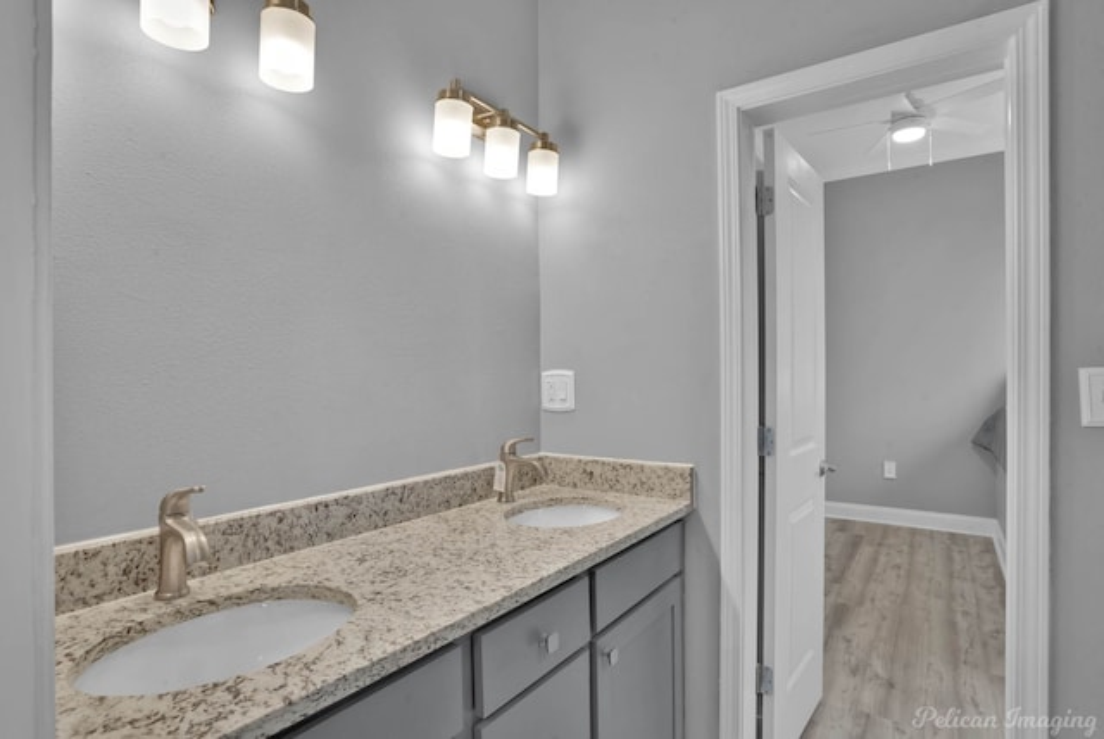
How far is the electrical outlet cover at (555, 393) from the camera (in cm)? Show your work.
Edge pixels: (558, 368), (557, 412)
Physical span: about 14.3 cm
Span in pixels = sqrt((558 - 557)^2 + (412 - 368)^2) = 44 px
Focal length: about 600 px
Depth = focal length * physical span / span in pixels = 600 * 14.3 / 44 = 195.0 cm
